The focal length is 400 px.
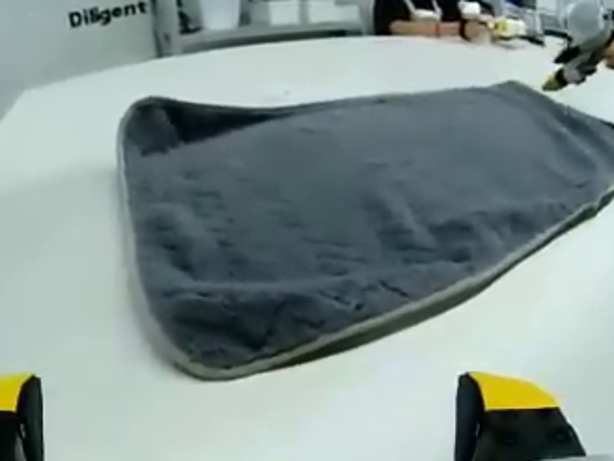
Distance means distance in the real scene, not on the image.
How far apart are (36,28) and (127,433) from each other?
105.56 inches

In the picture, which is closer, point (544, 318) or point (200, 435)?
point (200, 435)

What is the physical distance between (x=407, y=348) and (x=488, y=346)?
4.5 centimetres

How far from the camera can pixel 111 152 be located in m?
0.403

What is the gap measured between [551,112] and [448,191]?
38.3 cm

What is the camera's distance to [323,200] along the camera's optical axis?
0.294 metres

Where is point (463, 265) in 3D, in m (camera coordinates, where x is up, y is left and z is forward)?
(-0.022, -0.097, 0.229)

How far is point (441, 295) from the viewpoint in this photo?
0.210 metres

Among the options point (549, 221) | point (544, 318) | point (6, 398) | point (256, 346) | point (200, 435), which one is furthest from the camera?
point (549, 221)

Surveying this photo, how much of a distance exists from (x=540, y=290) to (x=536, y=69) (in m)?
0.929

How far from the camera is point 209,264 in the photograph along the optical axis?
0.230m

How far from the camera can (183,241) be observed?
9.76 inches

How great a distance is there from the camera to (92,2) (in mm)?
1978

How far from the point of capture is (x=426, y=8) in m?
1.543

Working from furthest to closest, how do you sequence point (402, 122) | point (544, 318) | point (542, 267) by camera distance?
point (402, 122) → point (542, 267) → point (544, 318)

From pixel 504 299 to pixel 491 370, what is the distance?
0.055 m

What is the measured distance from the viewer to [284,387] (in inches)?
6.69

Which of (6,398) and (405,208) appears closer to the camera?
(6,398)

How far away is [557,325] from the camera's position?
193mm

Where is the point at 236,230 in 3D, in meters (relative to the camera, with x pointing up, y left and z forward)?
(0.000, 0.047, 0.261)

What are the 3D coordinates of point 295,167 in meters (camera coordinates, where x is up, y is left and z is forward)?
(0.055, 0.009, 0.341)

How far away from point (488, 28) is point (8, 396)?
158.3 cm

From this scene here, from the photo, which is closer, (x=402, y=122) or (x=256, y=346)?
(x=256, y=346)
